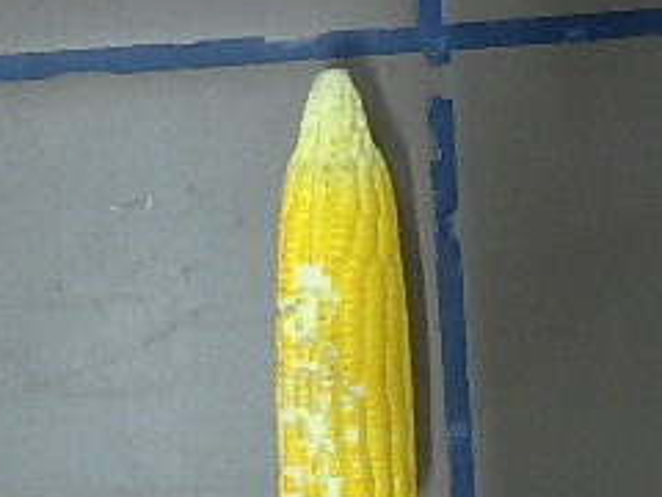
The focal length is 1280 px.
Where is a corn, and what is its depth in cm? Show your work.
Pixel: (348, 459)
Edge pixels: (276, 322), (405, 317)
Apparent size = sqrt((405 - 276)**2 + (322 - 317)**2) = 129 px
True size ~ 4.8 cm
Depth = focal length * true size / apparent size = 1280 * 4.8 / 129 = 47.6 cm
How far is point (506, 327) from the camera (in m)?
0.505
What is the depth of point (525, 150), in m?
0.491
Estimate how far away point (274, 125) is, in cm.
49.0
